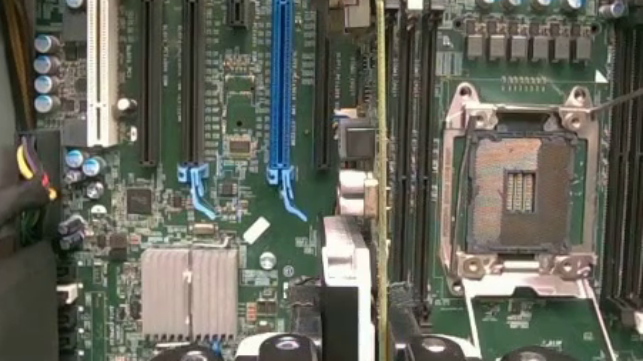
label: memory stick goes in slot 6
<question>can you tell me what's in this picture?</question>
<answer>it's a top-down view of a green computer motherboard with a cpu socket on the right, expansion slots and a silver heatsink on the left, and part of a gripper at the bottom.</answer>
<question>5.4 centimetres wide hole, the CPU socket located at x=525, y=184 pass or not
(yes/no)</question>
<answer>No.</answer>
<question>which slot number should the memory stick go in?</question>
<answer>slot 6</answer>
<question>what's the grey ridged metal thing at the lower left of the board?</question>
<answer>a silver heatsink</answer>
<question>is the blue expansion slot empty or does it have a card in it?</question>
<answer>the blue slot looks empty.</answer>
